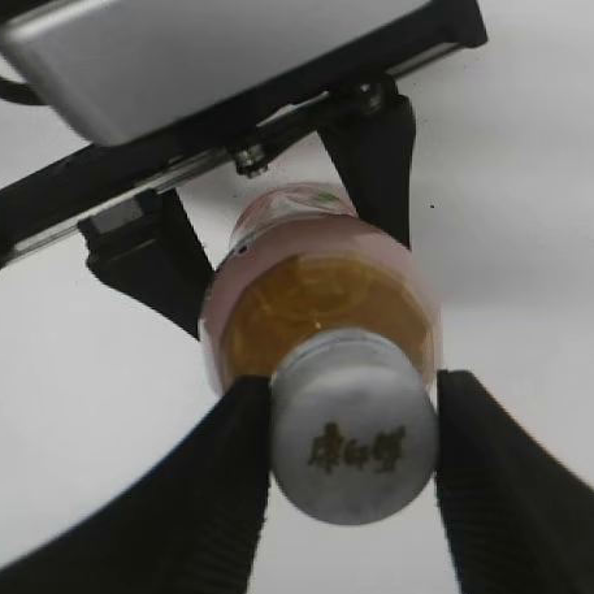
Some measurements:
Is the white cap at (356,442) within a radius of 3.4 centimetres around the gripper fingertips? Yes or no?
yes
